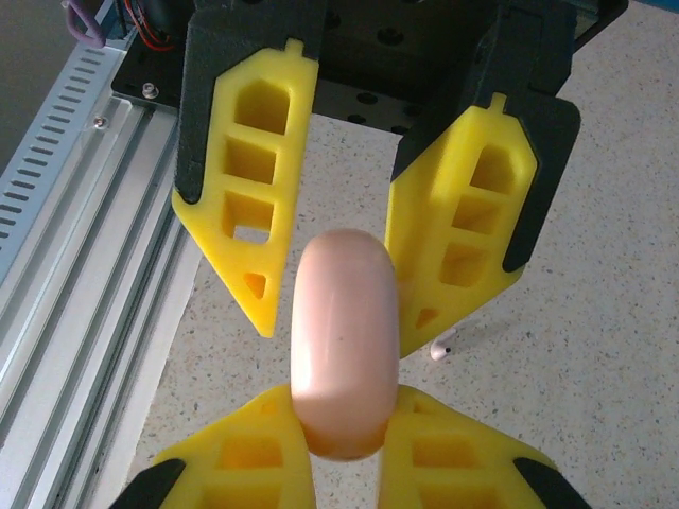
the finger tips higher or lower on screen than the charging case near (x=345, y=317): lower
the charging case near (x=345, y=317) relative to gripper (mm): 1 to the left; 30 up; 7 back
